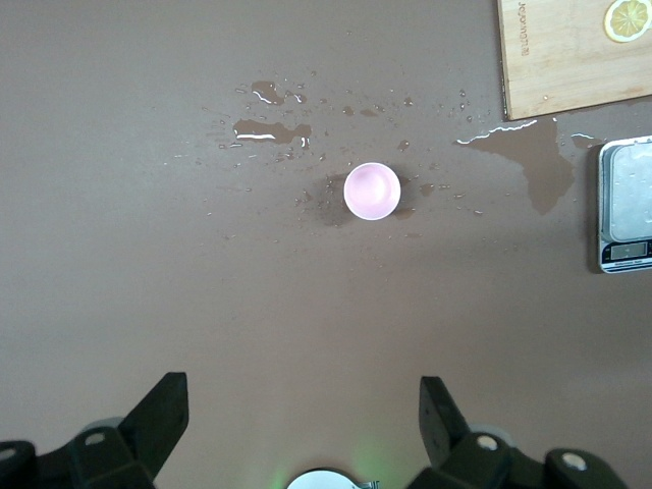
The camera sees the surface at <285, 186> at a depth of 61.5 cm.
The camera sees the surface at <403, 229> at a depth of 62.8 cm.
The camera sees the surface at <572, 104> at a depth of 57.2 cm.
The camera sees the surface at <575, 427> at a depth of 69.8 cm.
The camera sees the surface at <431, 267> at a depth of 64.0 cm.
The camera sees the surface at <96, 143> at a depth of 60.2 cm.
